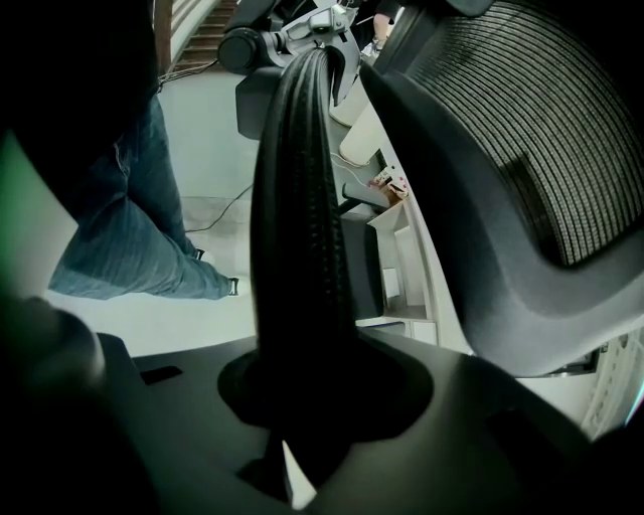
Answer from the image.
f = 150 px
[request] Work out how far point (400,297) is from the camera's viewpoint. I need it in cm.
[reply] 95.7
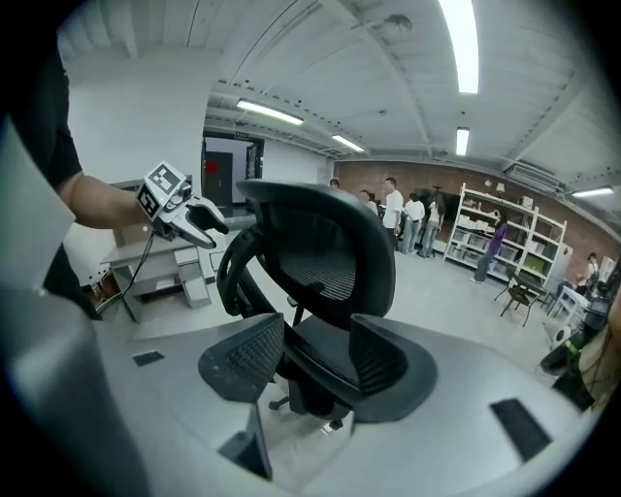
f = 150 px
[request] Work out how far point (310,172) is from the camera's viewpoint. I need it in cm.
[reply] 539.8
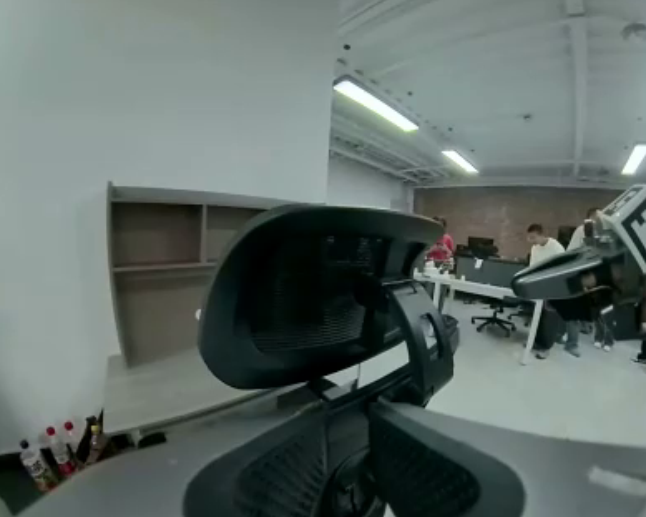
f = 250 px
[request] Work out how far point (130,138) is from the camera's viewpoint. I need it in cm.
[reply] 75.8
